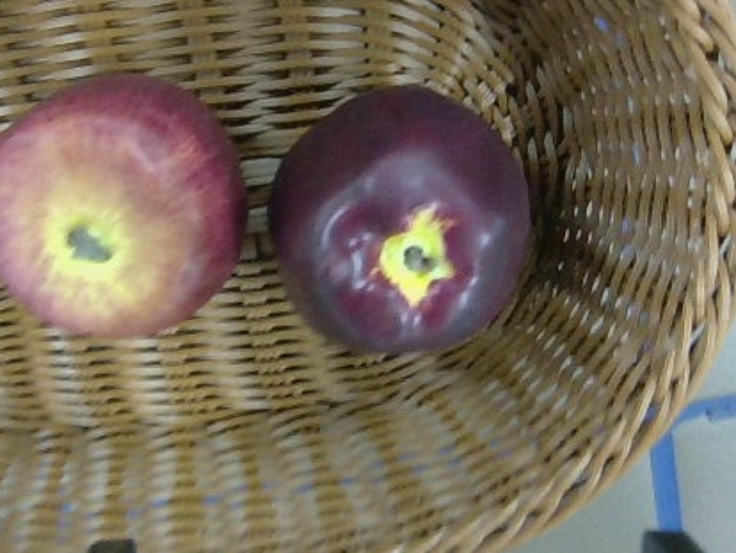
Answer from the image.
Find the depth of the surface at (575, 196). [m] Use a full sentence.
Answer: The surface at (575, 196) is at a depth of 0.290 m.
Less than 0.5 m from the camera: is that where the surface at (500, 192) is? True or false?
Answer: True
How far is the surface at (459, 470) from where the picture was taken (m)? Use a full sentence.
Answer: From the lens, the surface at (459, 470) is about 0.280 m away.
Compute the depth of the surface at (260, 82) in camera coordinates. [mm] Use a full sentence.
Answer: The camera sees the surface at (260, 82) at a depth of 273 mm.
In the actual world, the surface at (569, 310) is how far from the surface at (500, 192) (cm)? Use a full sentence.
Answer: In the real scene, the surface at (569, 310) and the surface at (500, 192) are separated by 8.7 cm, point to point.
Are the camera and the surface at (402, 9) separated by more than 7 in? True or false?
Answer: True
